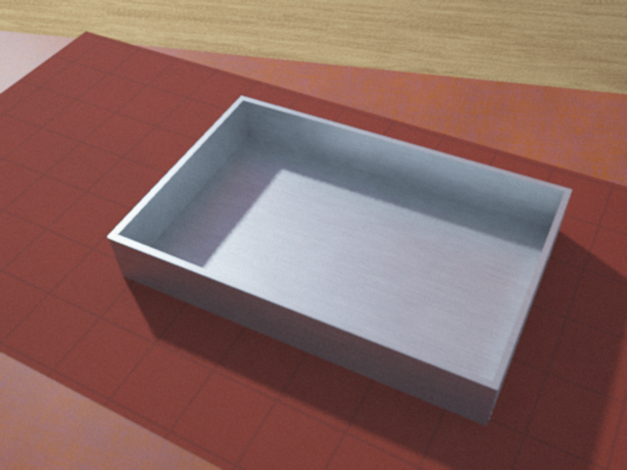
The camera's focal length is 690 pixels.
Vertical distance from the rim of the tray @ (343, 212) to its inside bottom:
1.0 inches
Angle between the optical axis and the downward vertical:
43 degrees
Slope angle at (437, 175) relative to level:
90 degrees
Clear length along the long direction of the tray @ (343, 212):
6.7 inches
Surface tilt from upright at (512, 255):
90 degrees
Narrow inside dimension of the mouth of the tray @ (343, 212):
4.3 inches
